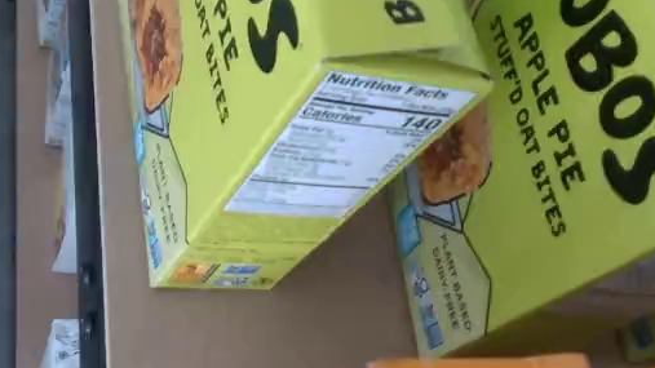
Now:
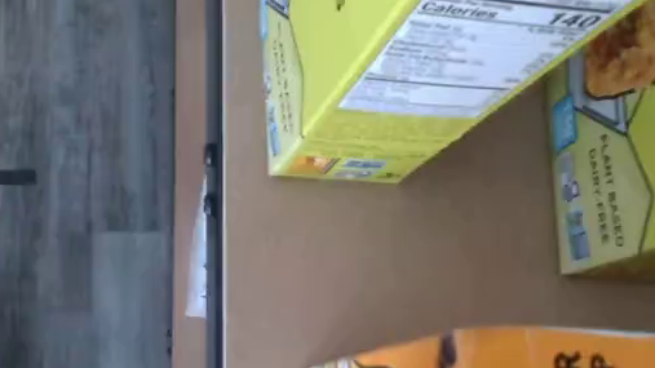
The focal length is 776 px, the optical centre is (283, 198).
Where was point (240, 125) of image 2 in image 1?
[120, 242]
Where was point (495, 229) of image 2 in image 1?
[360, 326]
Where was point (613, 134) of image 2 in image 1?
[451, 233]
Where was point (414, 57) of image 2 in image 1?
[293, 158]
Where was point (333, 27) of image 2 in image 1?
[218, 138]
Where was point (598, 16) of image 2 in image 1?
[440, 119]
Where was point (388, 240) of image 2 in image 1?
[266, 343]
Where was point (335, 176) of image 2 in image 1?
[213, 284]
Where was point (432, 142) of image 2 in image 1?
[304, 243]
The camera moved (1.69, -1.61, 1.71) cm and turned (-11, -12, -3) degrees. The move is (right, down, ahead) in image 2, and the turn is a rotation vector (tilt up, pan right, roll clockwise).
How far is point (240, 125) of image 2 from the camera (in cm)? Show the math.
Match in image 1: (120, 242)
Lens distortion: small
Without the rotation = (120, 242) rotated by (11, 12, 3) degrees = (286, 88)
Shift in x = 286 - 240 = 46 px
Pixels from centre = 286 - 283 = 3 px
Depth = (focal length × move right - pixels from centre × move ahead) / shift = (776 × 1.69 - 3 × 1.71) / 46 = (1311.44 - 5.13) / 46 = 1306.31 / 46 = 28.4 cm
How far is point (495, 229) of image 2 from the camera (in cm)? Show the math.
Match in image 1: (360, 326)
Lens distortion: small
Without the rotation = (360, 326) rotated by (11, 12, 3) degrees = (525, 186)
Shift in y = 186 - 229 = -43 px
Pixels from centre = 186 - 198 = -12 px
Depth = (focal length × move down - pixels from centre × move ahead) / shift = (776 × (-1.61) - (-12) × 1.71) / (-43) = (-1249.36 - (-20.52)) / (-43) = -1228.84 / (-43) = 28.6 cm
